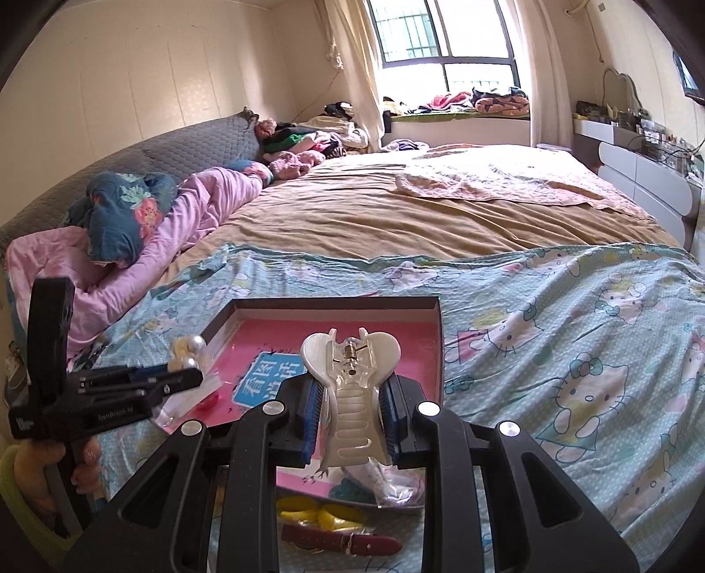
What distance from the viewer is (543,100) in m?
1.500

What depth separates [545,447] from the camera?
154 millimetres

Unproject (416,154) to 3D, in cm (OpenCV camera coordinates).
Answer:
(35.3, -71.5, 127.5)

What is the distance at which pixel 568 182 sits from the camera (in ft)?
2.044

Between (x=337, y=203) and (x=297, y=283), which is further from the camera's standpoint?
(x=337, y=203)

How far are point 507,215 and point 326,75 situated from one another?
8.910ft

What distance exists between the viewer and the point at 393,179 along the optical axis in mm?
957

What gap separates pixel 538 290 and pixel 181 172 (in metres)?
1.836

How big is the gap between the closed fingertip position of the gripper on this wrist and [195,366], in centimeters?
15.6

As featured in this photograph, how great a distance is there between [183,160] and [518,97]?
2870 mm

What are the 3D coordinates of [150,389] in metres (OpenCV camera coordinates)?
(-0.140, 0.070, 0.142)

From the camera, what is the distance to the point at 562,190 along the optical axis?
1.874 feet

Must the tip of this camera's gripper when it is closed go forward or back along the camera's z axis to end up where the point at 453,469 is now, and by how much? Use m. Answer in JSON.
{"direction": "back", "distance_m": 0.079}

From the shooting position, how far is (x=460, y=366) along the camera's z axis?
0.829ft

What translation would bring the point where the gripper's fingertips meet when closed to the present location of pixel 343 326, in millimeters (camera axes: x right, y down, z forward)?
(-9, 10, 214)

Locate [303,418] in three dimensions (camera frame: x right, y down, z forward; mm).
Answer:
(-14, 39, 75)

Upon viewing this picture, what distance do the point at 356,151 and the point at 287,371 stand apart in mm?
2282

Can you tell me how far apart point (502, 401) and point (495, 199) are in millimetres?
553

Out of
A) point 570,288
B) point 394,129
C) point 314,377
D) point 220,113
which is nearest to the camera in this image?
point 314,377

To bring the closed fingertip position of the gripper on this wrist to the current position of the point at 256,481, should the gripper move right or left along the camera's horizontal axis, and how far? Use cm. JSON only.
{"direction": "left", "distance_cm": 2.2}

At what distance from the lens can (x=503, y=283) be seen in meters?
0.332

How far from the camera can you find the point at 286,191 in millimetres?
1192

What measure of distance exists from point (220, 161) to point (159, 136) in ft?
1.686

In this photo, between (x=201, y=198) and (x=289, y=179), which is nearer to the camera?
(x=201, y=198)

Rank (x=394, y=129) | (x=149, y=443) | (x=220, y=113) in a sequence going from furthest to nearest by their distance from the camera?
(x=394, y=129), (x=220, y=113), (x=149, y=443)

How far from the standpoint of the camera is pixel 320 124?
6.953 feet

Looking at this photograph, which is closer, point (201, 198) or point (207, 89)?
point (201, 198)
